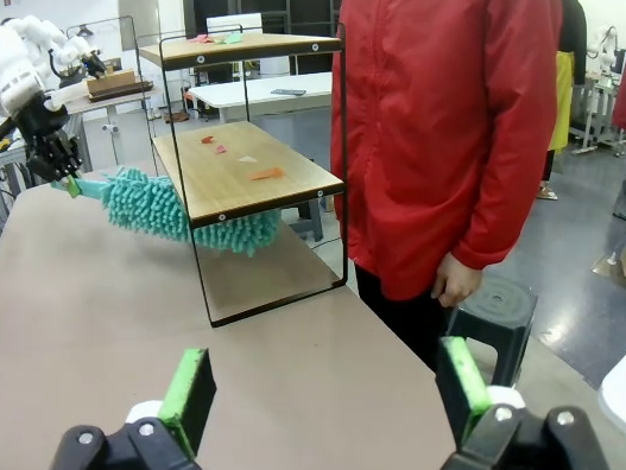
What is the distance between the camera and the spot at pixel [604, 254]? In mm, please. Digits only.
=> 1990
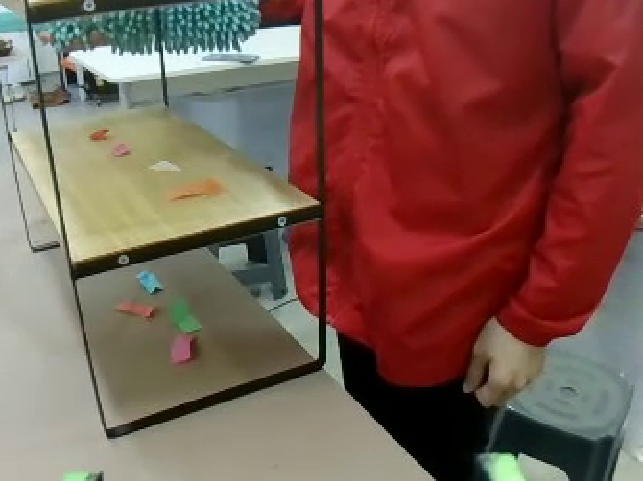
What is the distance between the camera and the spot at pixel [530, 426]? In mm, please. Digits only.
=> 1192
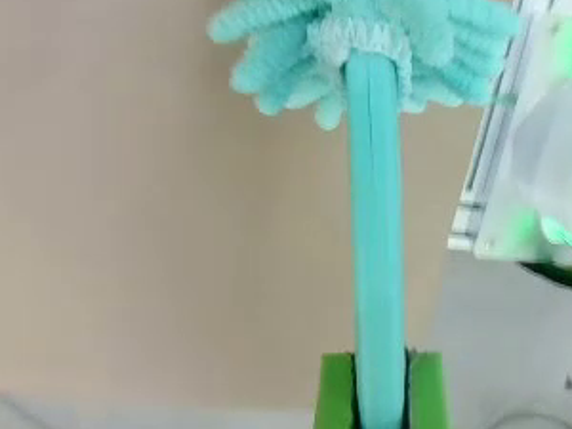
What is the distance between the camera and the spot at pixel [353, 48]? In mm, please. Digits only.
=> 120
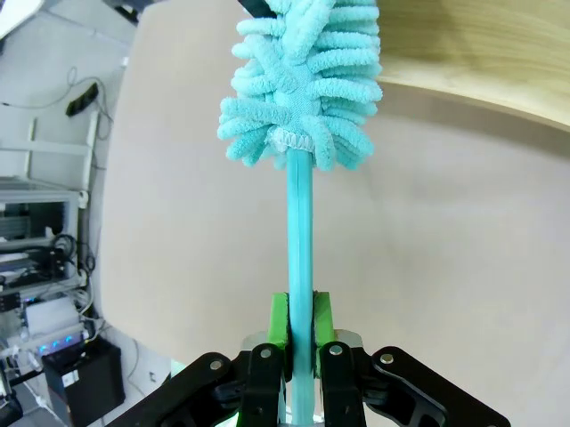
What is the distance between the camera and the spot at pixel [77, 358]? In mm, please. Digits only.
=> 1463
